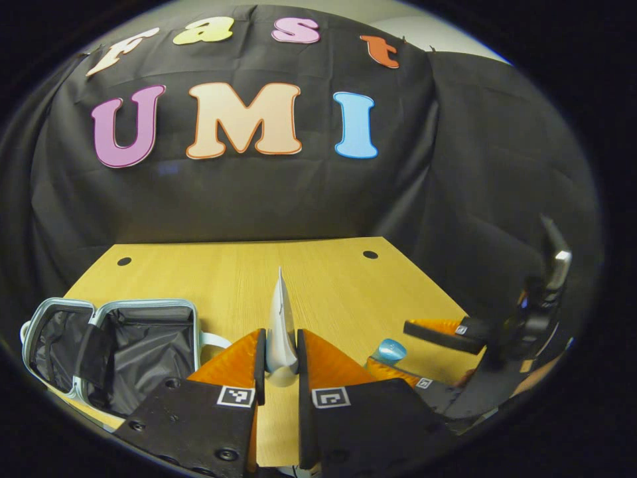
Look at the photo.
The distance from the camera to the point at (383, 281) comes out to 59.1 cm.
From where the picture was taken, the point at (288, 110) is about 52.6 cm away.
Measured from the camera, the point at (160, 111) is 39.0 cm away.
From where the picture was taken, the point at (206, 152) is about 51.9 cm away.
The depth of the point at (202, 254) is 61.9 cm.
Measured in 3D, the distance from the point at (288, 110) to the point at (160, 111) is 40.2 cm.
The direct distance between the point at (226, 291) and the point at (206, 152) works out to 46.0 cm.
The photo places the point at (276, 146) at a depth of 57.8 cm.
